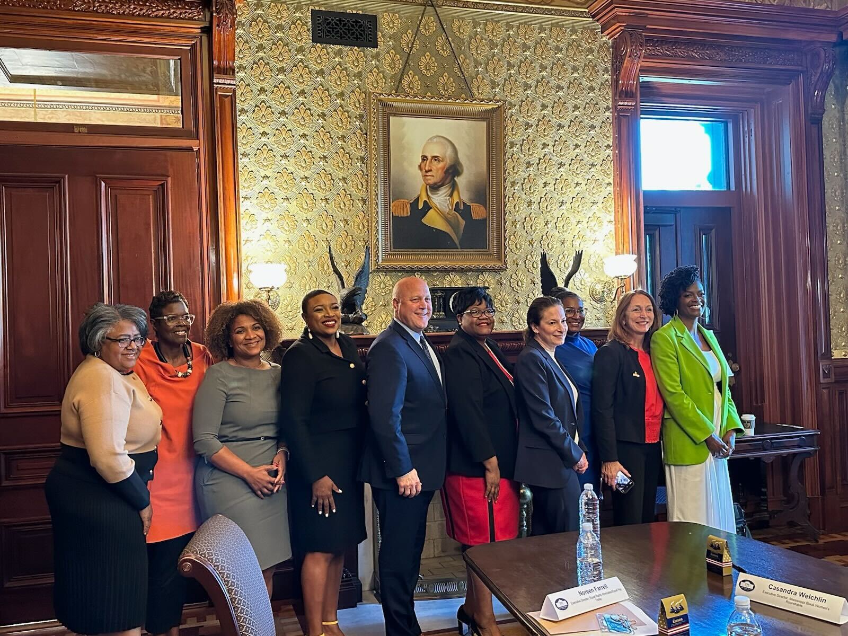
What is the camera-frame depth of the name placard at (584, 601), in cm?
200.4
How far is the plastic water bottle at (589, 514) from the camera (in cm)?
257.8
